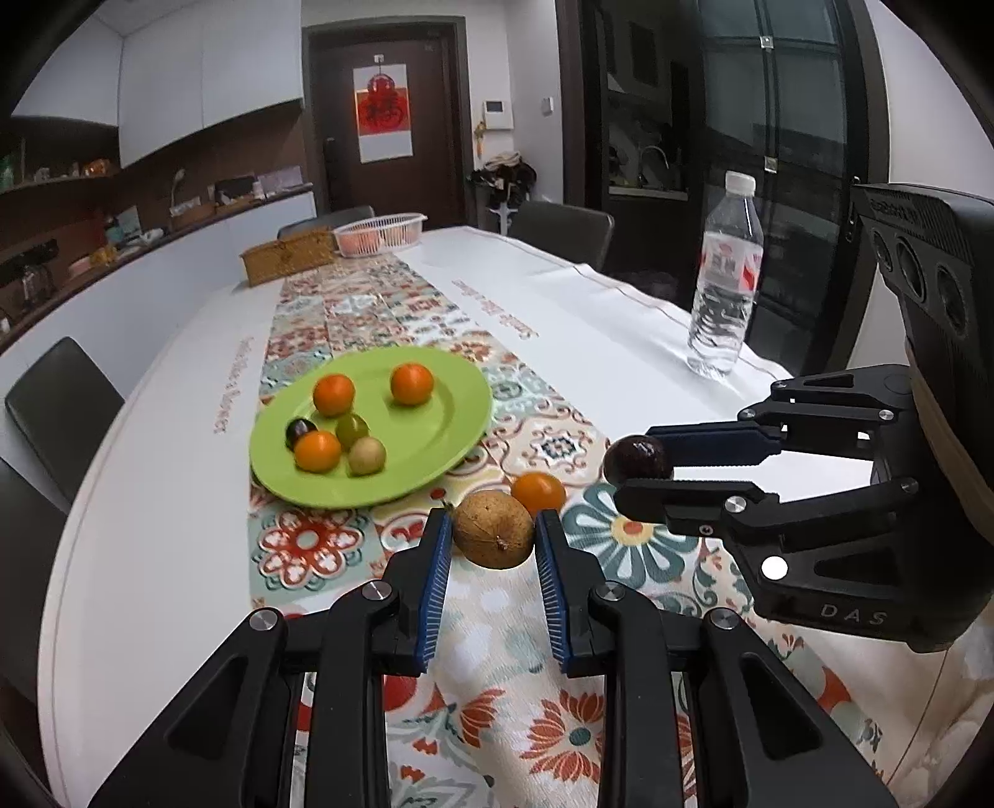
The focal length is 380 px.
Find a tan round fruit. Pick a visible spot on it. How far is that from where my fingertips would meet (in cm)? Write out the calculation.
Where the fingertips would meet: at (492, 522), depth ≈ 13.1 cm
Tan round fruit: at (491, 526), depth ≈ 11.5 cm
Forward = object depth - fingertip depth = 11.5 - 13.1 = -1.6 cm
Right of the fingertips ≈ 0.0 cm
Down from the fingertips ≈ -0.3 cm
Distance = sqrt(forward^2 + right^2 + down^2) = sqrt((-1.6)^2 + 0.0^2 + (-0.3)^2) = 1.6 cm
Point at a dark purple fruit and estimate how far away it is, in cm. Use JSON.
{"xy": [637, 455], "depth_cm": 13.8}
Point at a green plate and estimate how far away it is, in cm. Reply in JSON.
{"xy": [426, 439], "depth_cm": 30.5}
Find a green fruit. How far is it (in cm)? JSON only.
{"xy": [350, 427], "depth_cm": 28.5}
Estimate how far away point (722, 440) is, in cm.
12.9
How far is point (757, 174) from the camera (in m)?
0.868
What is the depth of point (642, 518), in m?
0.129
